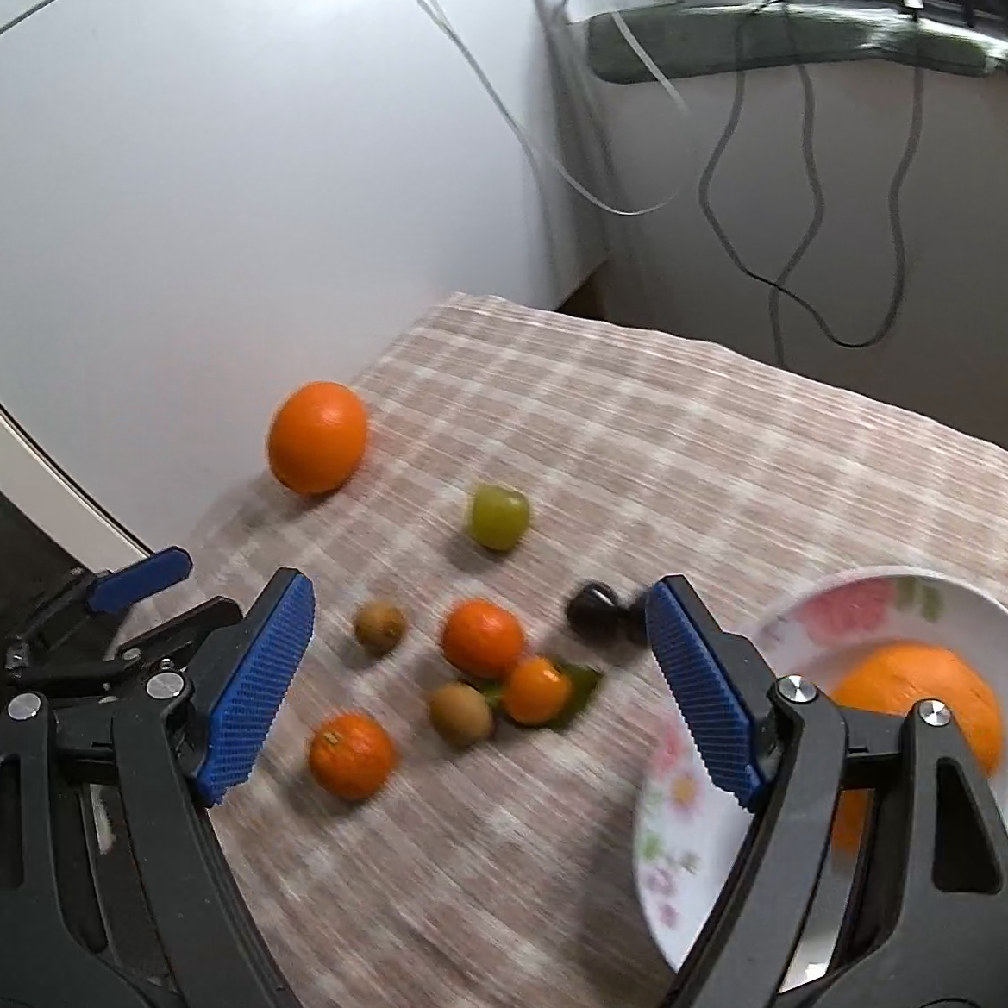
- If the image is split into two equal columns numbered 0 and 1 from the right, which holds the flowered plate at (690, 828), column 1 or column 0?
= column 0
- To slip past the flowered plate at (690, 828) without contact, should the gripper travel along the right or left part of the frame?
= left
